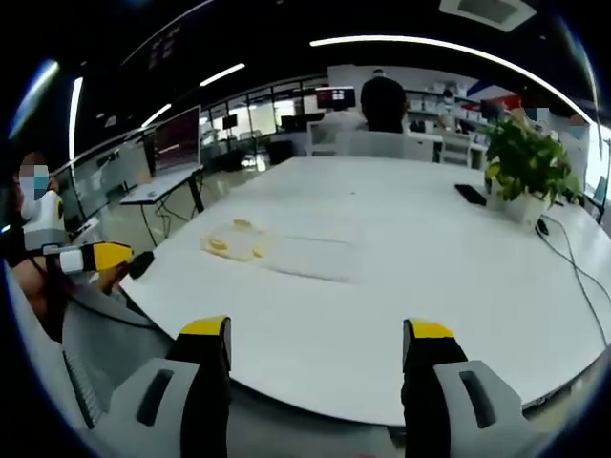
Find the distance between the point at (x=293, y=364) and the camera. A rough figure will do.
211 mm
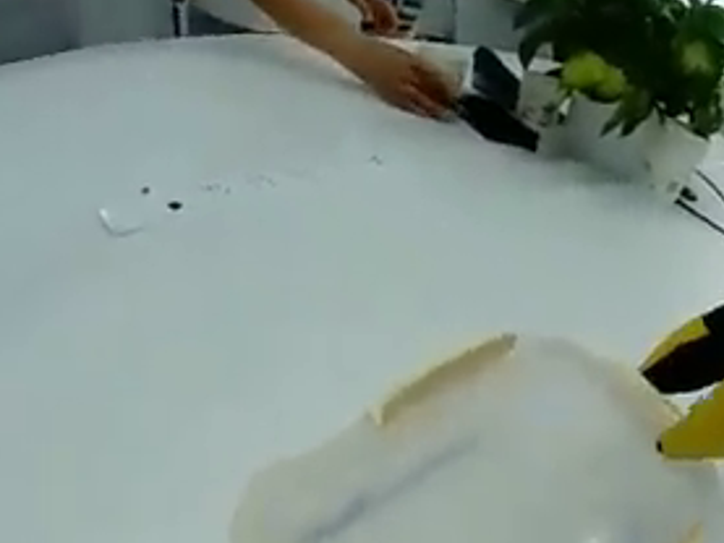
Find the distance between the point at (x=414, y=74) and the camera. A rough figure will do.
683 mm
